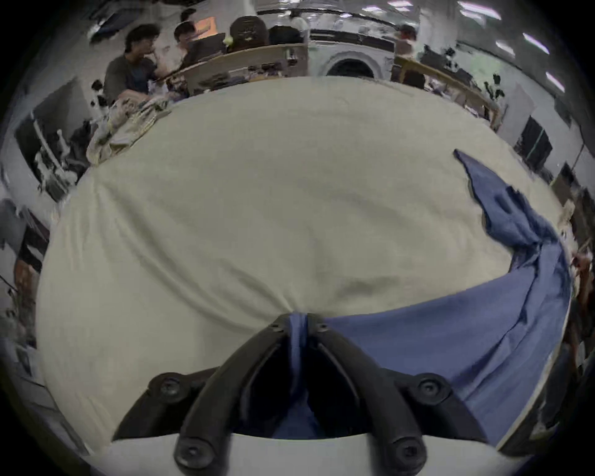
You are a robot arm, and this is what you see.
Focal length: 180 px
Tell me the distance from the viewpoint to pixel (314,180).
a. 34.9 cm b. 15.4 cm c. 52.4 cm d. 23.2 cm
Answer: b. 15.4 cm
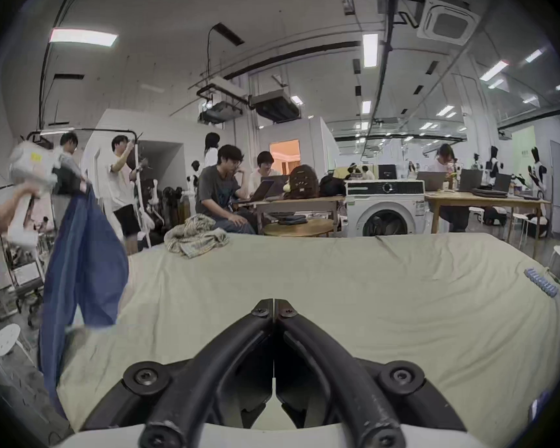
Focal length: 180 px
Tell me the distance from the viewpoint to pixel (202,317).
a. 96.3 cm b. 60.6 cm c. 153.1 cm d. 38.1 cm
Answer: d. 38.1 cm
